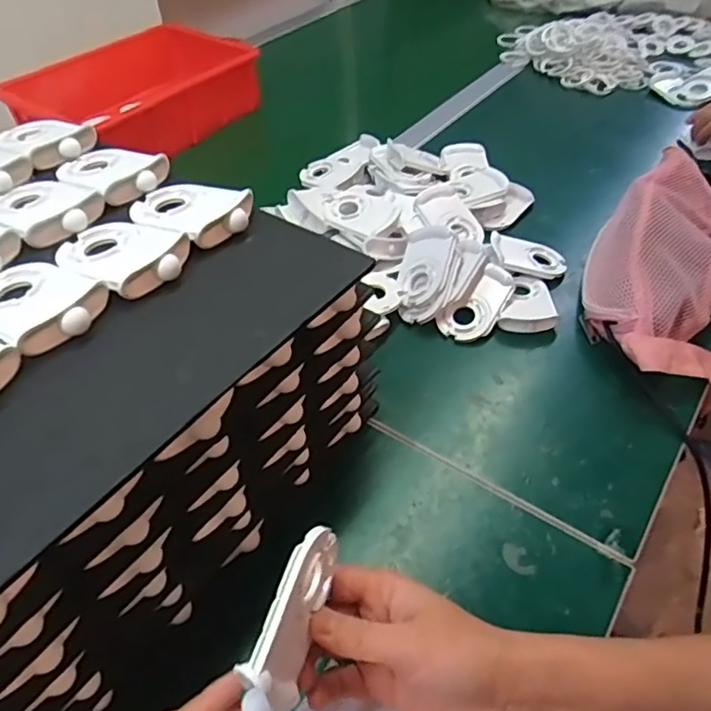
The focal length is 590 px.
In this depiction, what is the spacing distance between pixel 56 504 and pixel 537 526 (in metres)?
0.31

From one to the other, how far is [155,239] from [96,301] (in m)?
0.06

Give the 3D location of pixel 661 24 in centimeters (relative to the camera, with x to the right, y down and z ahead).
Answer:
(55.2, -59.6, 102.3)

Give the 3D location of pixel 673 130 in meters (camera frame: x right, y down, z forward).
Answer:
(0.445, -0.314, 0.791)

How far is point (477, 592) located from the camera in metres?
0.40

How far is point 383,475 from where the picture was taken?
1.542 ft

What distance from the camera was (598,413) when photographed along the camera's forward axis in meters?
0.49

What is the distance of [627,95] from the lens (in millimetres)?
885

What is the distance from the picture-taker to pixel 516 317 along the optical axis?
0.55 meters

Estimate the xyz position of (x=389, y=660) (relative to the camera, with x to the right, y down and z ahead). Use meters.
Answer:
(0.019, 0.159, 0.309)

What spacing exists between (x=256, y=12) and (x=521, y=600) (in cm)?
129.0

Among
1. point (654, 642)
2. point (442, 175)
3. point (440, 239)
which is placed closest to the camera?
point (654, 642)

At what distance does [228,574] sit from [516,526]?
0.675ft

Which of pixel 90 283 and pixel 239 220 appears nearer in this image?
pixel 90 283

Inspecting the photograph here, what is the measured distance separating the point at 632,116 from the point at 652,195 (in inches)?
15.04

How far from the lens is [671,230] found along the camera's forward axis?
0.53 meters

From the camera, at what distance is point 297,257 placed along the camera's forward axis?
39.2 cm

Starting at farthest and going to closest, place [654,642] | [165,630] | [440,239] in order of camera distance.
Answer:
[440,239], [165,630], [654,642]

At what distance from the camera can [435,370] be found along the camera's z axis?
0.55 meters

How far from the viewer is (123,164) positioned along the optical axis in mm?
461

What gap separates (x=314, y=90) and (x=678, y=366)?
1111mm

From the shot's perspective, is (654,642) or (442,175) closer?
(654,642)

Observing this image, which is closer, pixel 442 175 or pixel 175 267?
pixel 175 267
